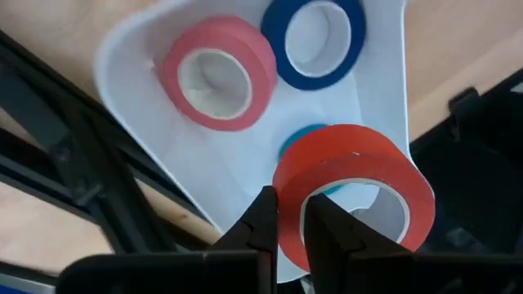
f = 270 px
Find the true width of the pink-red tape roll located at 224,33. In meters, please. 0.062 metres.
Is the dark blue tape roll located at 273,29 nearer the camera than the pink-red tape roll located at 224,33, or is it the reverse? The pink-red tape roll.
